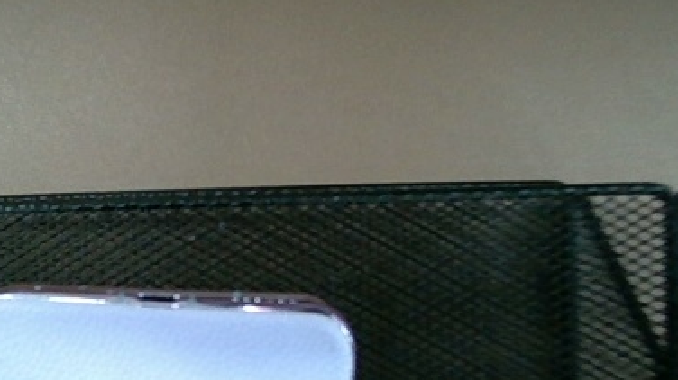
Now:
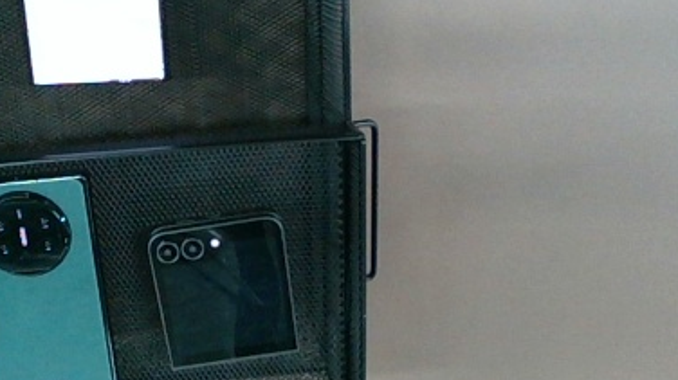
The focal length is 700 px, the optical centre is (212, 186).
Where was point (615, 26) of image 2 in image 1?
out of view
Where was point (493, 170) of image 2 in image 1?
out of view
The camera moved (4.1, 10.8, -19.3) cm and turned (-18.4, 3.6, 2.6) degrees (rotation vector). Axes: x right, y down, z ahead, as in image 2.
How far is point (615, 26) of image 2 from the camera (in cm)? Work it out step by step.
Same point in image 1: out of view, so can't triangulate
Depth by eye ≈ 46.9 cm
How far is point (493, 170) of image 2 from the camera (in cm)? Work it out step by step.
Same point in image 1: out of view, so can't triangulate
Depth by eye ≈ 50.0 cm
